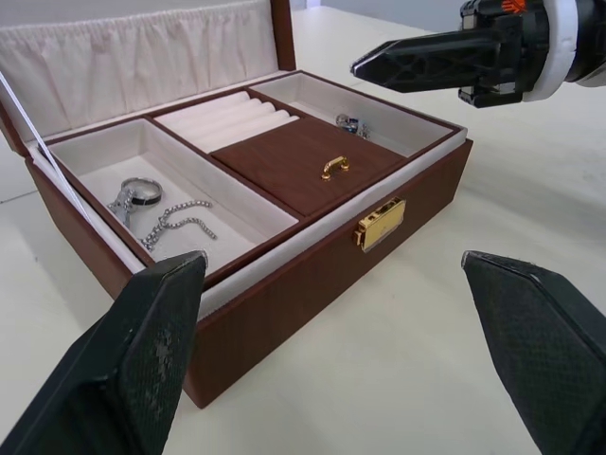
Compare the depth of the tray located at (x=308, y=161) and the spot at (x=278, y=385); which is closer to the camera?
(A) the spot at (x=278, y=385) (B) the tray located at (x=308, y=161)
A

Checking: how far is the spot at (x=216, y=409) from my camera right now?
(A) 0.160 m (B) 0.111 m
A

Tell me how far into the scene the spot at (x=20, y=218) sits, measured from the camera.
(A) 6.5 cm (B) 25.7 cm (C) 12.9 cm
B

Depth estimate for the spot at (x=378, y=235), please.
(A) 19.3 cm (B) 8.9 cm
A

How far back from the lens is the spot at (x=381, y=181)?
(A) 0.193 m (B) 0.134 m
A

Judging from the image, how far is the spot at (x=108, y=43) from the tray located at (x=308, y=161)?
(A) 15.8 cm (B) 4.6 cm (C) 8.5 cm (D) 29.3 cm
A

